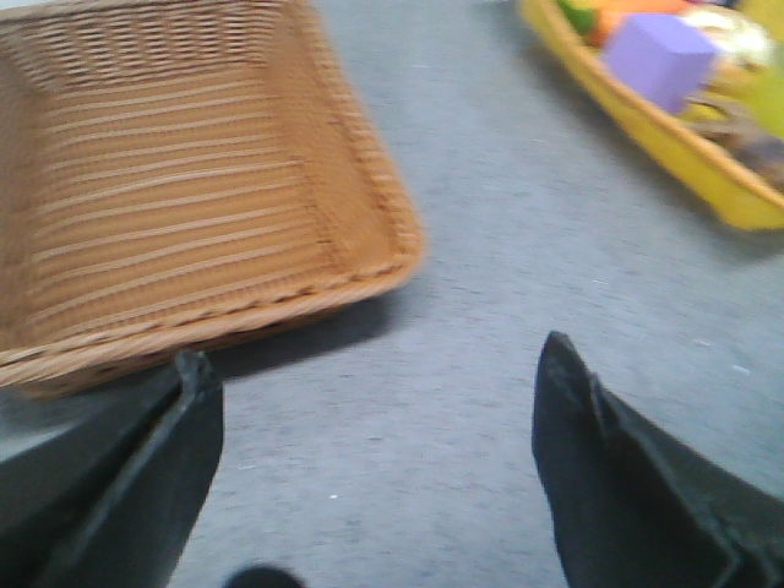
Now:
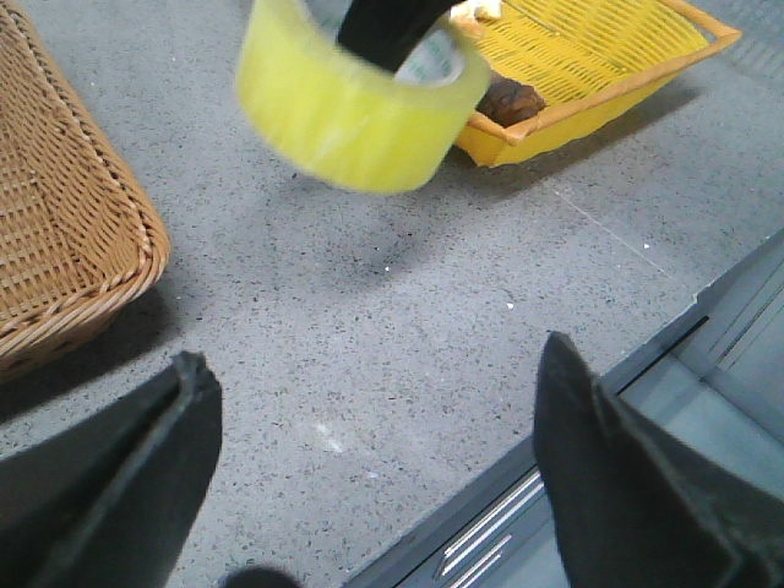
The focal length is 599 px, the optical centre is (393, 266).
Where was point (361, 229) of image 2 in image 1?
[586, 259]
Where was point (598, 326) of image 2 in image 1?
out of view
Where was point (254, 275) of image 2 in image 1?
[474, 284]
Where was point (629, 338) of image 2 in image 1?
out of view
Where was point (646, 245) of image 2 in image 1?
out of view
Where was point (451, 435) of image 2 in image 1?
hidden
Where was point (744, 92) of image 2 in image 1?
out of view
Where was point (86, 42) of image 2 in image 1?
[341, 41]
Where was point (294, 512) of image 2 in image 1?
[499, 525]
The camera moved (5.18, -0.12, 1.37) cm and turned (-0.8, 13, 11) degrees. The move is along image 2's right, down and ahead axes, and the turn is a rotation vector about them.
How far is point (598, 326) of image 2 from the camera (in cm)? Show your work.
In image 1: out of view, so can't triangulate
Depth ≈ 36.5 cm
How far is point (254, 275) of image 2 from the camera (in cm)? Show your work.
In image 1: (474, 284)
Lens distortion: small
Corrected for the turn = (474, 284) rotated by (0.8, -13, -11) degrees = (339, 273)
Parallax in x = 339 - 254 = 85 px
Pixels from centre = 339 - 393 = -54 px
Depth = (focal length · move right - pixels from centre · move ahead) / parallax = (599 · 5.18 - (-54) · 1.37) / 85 = (3102.82 - (-73.98)) / 85 = 3176.8 / 85 = 37.4 cm
